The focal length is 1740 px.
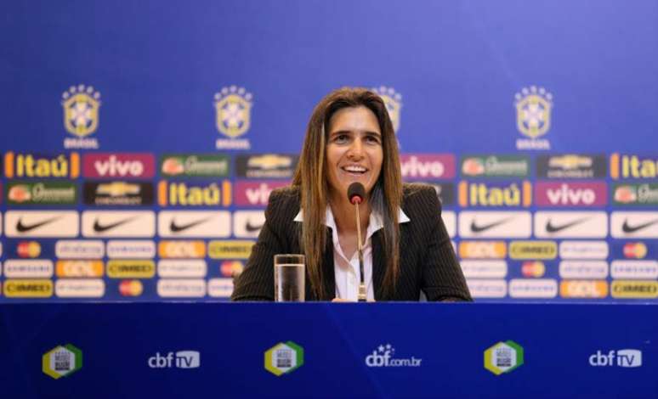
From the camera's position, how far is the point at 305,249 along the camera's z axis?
17.2 feet

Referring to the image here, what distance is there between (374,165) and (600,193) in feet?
13.3

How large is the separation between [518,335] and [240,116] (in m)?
6.01

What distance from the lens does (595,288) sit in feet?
30.2

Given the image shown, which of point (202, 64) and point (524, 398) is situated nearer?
point (524, 398)

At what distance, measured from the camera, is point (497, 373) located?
3.39m

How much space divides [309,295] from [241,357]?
1711 millimetres

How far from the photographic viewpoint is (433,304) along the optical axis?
3465 mm

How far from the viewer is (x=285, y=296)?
4.41m

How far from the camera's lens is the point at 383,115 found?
17.8ft

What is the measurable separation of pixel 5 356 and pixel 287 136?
5956 mm

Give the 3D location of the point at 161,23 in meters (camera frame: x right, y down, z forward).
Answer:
(-0.90, -0.95, 9.37)

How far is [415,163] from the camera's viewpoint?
9273mm

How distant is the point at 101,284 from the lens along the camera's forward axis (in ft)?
30.6

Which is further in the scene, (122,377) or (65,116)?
(65,116)

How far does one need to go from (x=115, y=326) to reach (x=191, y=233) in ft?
19.3

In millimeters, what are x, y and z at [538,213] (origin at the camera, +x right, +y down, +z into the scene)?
(1111, 74, 9219)

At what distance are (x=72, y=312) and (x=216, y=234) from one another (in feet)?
19.3

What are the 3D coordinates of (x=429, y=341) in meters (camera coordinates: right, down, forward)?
(0.20, 0.28, 3.44)

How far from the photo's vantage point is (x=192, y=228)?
9.33 metres

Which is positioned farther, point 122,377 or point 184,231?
point 184,231
